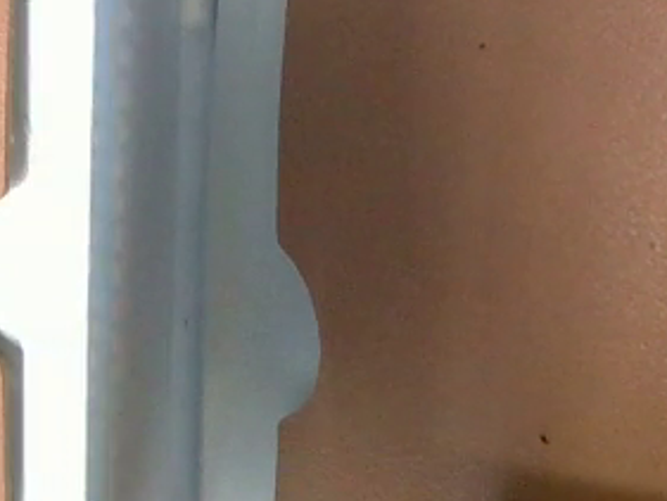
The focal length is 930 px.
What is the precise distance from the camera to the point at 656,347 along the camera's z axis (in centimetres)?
7.7

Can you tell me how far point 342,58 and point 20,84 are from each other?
4.5cm

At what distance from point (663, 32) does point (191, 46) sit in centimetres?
5.4

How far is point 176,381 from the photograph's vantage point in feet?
0.370

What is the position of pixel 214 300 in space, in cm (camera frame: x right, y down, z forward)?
(-1.3, 0.6, 11.2)

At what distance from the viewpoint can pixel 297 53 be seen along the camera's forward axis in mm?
98

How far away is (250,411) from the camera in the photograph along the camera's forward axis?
0.111m

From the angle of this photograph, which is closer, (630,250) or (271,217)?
(630,250)

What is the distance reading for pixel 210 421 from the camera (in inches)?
4.55

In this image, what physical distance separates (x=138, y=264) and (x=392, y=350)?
0.029m

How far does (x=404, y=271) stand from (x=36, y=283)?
0.054 meters

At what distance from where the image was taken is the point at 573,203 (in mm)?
79

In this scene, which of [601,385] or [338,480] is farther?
[338,480]

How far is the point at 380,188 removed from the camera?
0.305 ft

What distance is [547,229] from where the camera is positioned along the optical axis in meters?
0.082

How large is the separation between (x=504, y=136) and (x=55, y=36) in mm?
60

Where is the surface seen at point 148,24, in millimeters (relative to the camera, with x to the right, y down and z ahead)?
(-19, -23, 98)

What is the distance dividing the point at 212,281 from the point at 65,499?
0.041 meters

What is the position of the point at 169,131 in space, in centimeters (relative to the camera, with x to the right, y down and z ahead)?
(-1.8, -1.3, 10.5)

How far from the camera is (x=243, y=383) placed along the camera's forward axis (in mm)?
111
